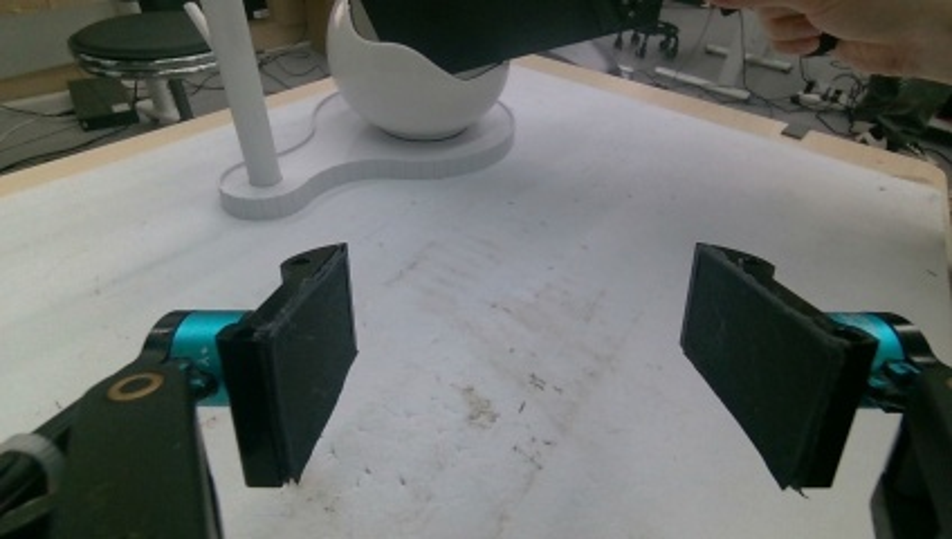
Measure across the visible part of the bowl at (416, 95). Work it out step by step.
Actual span: about 11.8 cm
Edge pixels: (329, 52), (486, 113)
Span in the image = sqrt((486 - 329)^2 + (113 - 52)^2) = 168 px
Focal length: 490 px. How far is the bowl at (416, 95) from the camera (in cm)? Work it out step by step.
Depth = focal length * actual span / span in the image = 490 * 11.8 / 168 = 34.4 cm
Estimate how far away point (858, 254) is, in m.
0.318
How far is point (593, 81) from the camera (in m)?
0.562
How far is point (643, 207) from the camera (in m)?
0.346
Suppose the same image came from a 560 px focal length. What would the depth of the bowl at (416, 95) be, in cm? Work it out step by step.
Depth = focal length * actual span / span in the image = 560 * 11.8 / 168 = 39.3 cm
